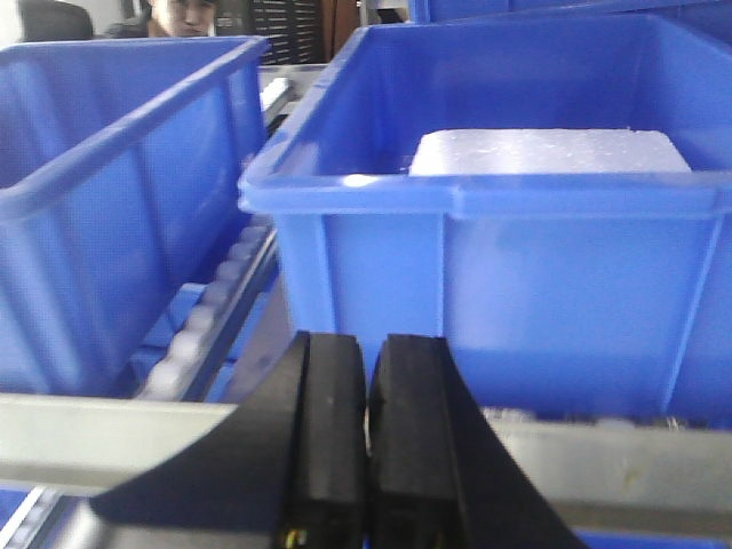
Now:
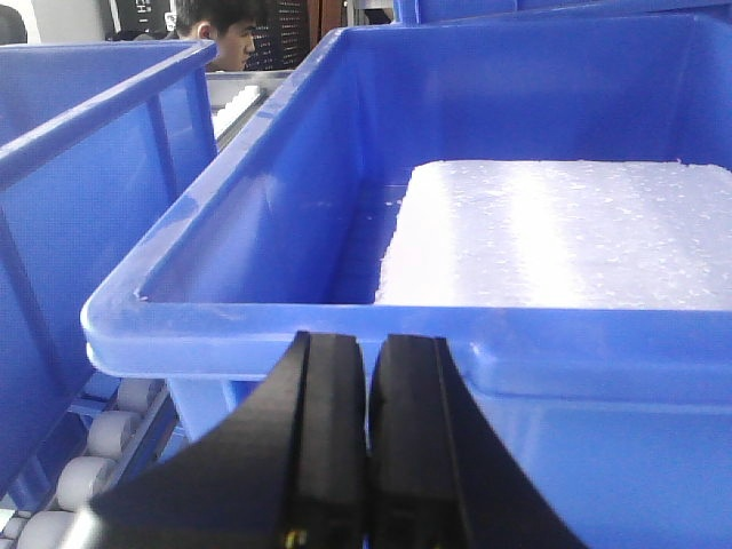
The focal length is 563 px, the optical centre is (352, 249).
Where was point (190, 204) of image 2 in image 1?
[284, 134]
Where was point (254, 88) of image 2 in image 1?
[283, 80]
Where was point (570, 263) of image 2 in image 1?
hidden
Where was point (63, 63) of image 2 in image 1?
[143, 55]
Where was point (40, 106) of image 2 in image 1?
[123, 90]
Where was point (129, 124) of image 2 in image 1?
[210, 99]
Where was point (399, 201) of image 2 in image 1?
[410, 166]
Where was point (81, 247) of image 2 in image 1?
[183, 185]
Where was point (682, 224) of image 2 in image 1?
[618, 169]
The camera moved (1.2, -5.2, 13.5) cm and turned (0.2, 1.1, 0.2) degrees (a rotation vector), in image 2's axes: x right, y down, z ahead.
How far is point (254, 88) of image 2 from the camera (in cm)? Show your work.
In image 1: (283, 80)
Lens distortion: small
Corrected for the turn = (283, 80) rotated by (-0.2, -1.1, -0.2) degrees = (271, 82)
Disparity in x = 271 - 254 = 17 px
Pixels from centre = 271 - 352 = -81 px
Depth = (focal length * move right - pixels from centre * move ahead) / disparity = (563 * 1.2 - (-81) * 13.5) / 17 = (675.6 - (-1093.5)) / 17 = 1769.1 / 17 = 104.1 cm
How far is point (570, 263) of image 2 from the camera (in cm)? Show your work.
In image 1: hidden, so can't triangulate
Depth: about 31.9 cm
